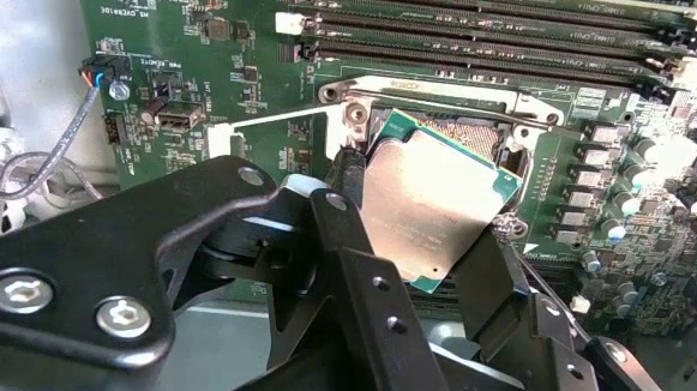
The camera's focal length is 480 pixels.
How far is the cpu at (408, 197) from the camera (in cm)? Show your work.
Physical size ≈ 4.2 cm
Opposite edges: (364, 173), (478, 237)
Size in pixels = √((478 - 364)² + (237 - 173)²) = 131 px
Distance from the camera = focal length × physical size / size in pixels = 480 × 4.2 / 131 = 15.4 cm
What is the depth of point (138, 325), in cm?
6.1
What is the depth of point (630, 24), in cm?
17.7
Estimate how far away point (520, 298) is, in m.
0.126
